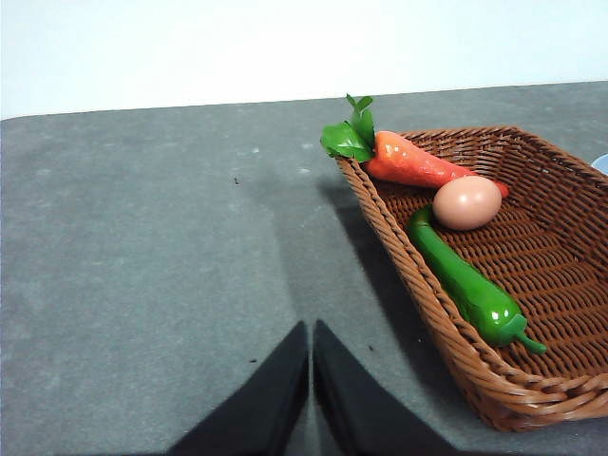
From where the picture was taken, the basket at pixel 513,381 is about 0.181 m away.
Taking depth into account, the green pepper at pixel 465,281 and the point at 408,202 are 0.162 m apart.
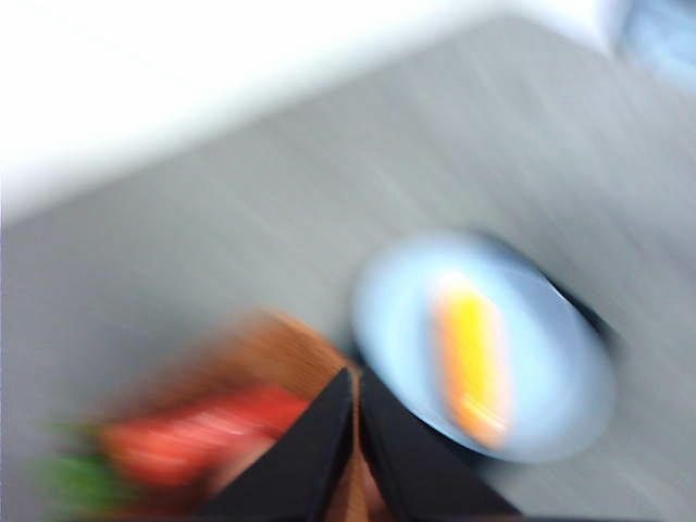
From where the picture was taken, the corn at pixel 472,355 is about 0.424 m away.
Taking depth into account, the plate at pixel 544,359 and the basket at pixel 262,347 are 0.257 m apart.
